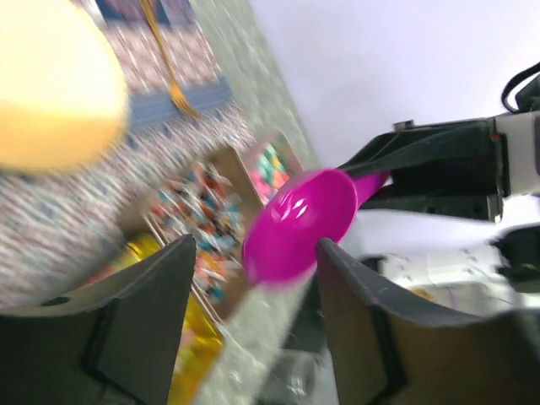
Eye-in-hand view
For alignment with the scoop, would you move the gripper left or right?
Relative to my fingers, the scoop is on my right.
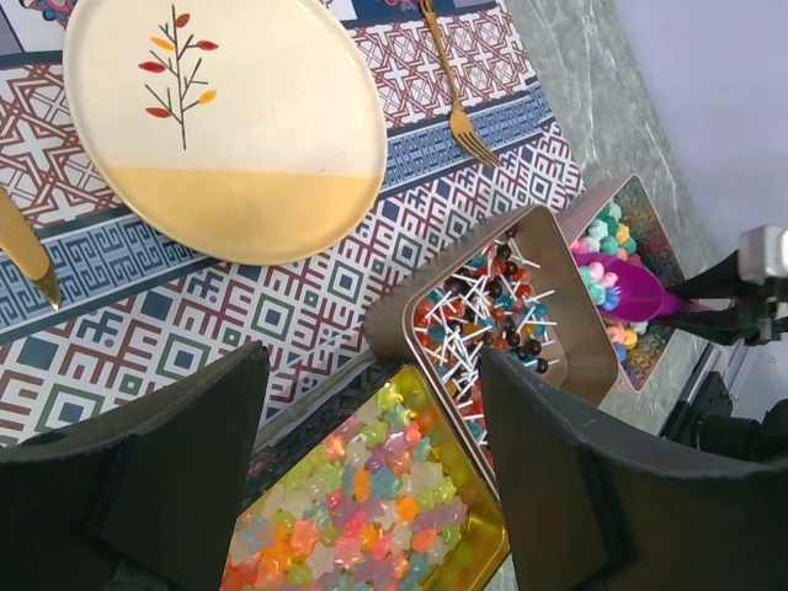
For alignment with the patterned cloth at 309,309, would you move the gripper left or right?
Relative to my fingers, the patterned cloth at 309,309 is on my left.
